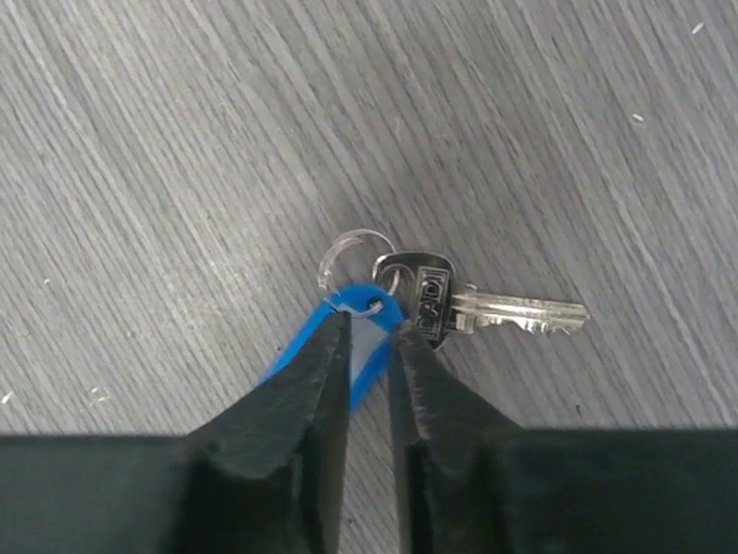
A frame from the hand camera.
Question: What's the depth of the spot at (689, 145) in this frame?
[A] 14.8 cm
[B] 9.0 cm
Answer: [A]

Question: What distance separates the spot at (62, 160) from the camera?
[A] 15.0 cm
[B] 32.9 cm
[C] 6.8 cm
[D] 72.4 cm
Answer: [A]

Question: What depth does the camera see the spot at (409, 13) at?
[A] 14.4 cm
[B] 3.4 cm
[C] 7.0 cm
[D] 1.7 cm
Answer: [A]

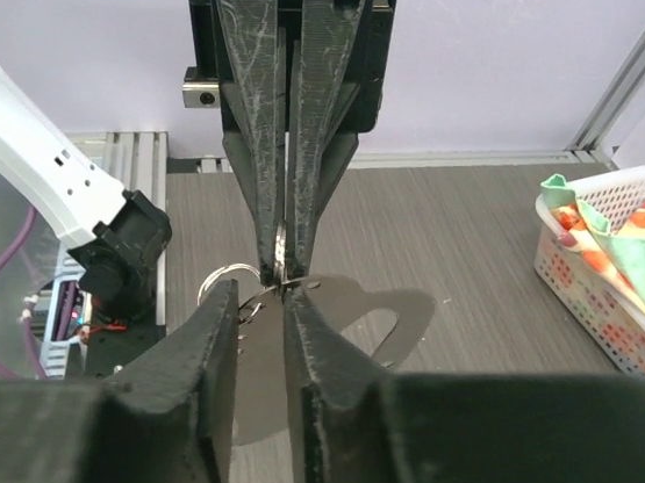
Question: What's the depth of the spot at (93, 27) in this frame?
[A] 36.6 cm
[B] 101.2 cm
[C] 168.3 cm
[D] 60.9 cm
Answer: [D]

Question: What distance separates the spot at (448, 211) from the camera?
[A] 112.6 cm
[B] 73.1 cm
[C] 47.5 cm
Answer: [B]

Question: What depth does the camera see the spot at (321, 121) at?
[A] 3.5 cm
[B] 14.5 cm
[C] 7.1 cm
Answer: [B]

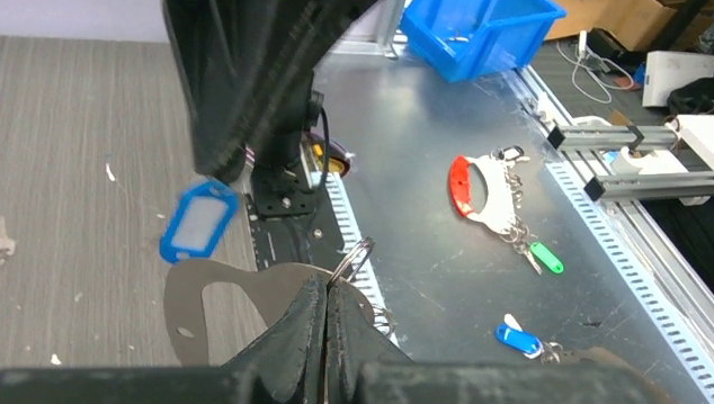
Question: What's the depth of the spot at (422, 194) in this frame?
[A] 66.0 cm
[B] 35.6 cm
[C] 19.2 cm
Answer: [A]

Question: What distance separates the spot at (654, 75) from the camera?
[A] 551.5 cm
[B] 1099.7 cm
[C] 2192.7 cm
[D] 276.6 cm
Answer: [D]

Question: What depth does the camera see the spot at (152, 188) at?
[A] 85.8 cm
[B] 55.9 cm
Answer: [B]

